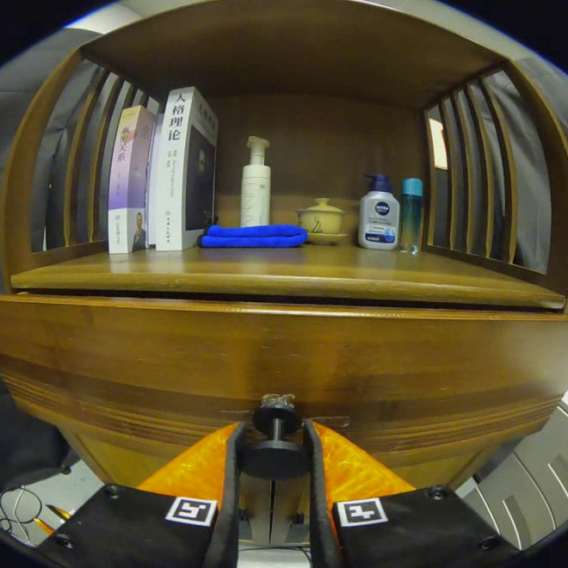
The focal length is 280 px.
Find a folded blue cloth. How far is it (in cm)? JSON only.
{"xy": [253, 237], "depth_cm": 34.5}
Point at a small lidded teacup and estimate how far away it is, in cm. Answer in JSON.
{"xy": [321, 217], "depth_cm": 39.0}
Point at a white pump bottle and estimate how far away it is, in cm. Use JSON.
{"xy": [256, 184], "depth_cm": 36.7}
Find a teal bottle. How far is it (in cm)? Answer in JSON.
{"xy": [411, 214], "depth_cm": 38.7}
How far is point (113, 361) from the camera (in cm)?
15.8
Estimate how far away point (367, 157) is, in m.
0.430
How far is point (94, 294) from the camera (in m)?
0.168
